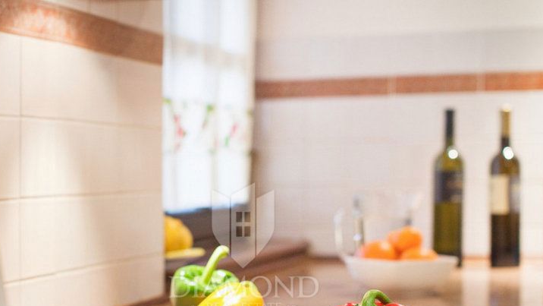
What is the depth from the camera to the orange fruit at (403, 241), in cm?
244.9
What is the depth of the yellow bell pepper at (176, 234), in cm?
241.2
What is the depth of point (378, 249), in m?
2.441
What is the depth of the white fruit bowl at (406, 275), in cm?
238.9
